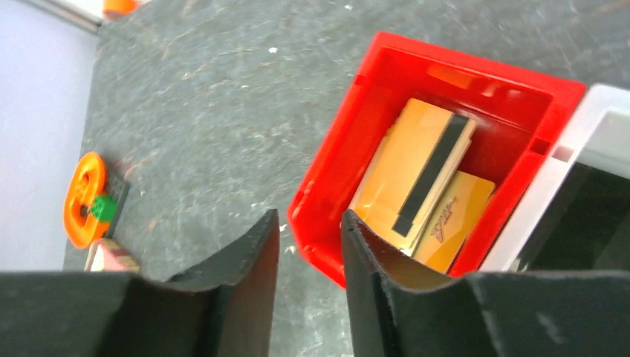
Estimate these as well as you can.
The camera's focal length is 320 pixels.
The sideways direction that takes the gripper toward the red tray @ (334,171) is right.
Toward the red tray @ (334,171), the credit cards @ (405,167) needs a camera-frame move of 5.5 cm left, 0.3 cm down and 1.3 cm back.
